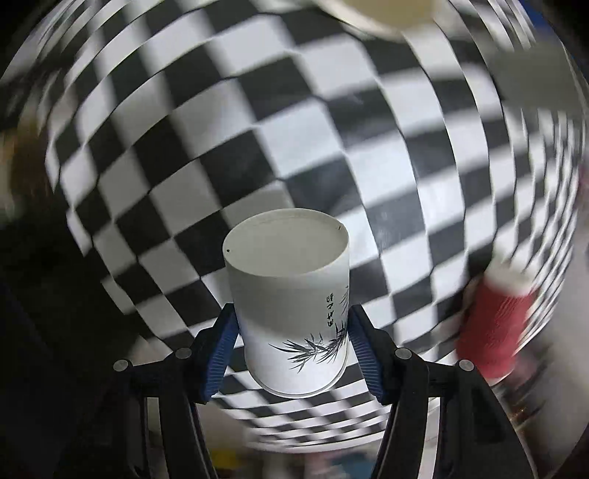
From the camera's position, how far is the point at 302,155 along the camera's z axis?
14.8 cm

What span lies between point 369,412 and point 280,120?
0.414 m

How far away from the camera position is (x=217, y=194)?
158 millimetres

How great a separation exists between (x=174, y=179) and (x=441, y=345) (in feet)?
1.119

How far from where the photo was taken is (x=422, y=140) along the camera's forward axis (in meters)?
0.139

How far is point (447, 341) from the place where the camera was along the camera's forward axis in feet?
0.736

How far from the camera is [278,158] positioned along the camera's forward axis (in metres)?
0.149

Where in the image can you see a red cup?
[493, 327]

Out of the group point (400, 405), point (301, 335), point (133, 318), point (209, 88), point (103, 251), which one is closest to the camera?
point (400, 405)

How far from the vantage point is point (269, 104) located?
133mm

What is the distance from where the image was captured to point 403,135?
0.138 metres

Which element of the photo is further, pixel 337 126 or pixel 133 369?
pixel 337 126

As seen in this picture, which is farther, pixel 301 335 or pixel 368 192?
pixel 368 192

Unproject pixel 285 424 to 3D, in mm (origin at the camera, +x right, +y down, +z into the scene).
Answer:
(-12, 297, 305)

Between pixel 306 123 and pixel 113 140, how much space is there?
0.167 m

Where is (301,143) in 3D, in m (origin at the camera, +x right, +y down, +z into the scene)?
(0.006, -0.073, 0.144)

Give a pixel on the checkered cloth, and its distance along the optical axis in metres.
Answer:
(257, 129), 0.140 metres

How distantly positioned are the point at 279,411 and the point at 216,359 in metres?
0.292

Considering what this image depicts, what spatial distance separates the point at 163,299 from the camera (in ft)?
0.642
